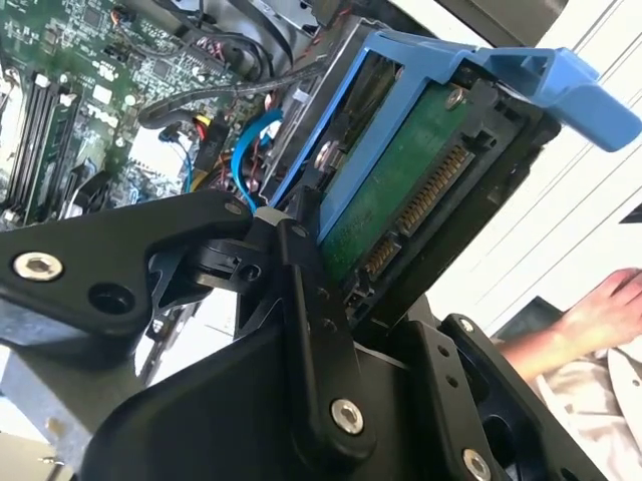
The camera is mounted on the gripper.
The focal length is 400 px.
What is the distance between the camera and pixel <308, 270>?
3.9 inches.
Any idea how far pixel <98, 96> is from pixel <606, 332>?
29.8 inches.
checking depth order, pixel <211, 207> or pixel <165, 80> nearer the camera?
Pixel <211, 207>.
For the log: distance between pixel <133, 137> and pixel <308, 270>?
12.7 inches.
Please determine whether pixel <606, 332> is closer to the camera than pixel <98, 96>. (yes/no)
No.
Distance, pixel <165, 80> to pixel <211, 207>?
11.0 inches.
